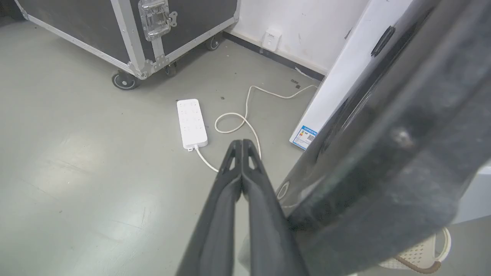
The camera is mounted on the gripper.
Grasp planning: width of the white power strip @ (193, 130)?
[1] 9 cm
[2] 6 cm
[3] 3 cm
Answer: 1
